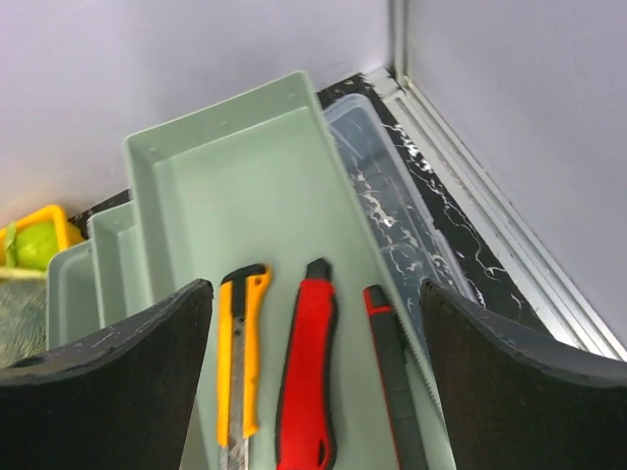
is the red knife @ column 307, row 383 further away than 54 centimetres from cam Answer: No.
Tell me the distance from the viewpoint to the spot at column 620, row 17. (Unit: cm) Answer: 29.3
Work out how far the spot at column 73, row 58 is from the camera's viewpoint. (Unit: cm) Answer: 46.2
